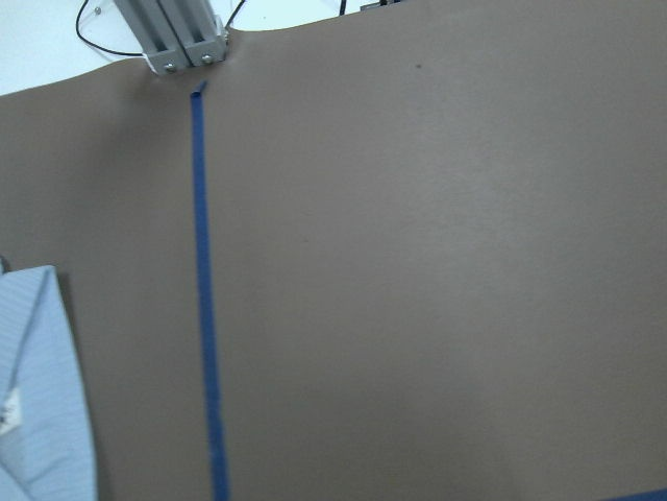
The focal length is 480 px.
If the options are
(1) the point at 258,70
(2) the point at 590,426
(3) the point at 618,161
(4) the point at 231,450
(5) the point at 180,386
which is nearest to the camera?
(2) the point at 590,426

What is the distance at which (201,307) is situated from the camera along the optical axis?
12.75 inches

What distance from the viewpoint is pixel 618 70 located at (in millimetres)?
359

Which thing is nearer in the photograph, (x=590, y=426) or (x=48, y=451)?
(x=590, y=426)

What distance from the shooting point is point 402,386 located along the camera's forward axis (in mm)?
282

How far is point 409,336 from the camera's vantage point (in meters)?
0.295

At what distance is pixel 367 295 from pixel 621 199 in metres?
0.177

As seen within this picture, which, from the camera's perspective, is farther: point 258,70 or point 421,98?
point 258,70

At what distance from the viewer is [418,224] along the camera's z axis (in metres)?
0.327

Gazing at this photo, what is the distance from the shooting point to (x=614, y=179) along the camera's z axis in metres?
0.321

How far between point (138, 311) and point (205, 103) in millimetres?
183

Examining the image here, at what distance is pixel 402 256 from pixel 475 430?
11.4 centimetres

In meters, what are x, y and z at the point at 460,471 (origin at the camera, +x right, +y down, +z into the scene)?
(0.067, 0.119, 0.258)

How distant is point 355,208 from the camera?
34.0 centimetres

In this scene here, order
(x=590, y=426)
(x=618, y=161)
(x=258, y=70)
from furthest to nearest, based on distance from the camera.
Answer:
(x=258, y=70)
(x=618, y=161)
(x=590, y=426)

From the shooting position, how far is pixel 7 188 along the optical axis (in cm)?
39.6

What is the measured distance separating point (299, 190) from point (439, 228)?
105 mm

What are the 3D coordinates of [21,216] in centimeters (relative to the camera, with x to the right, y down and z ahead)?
(-24.9, -2.6, 38.2)

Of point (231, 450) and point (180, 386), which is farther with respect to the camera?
point (180, 386)

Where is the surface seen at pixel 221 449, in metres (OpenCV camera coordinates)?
(-0.066, 0.117, 0.281)

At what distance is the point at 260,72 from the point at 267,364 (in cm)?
25.0

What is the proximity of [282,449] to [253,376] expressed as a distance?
47 millimetres

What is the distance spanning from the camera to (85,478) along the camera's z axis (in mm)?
284
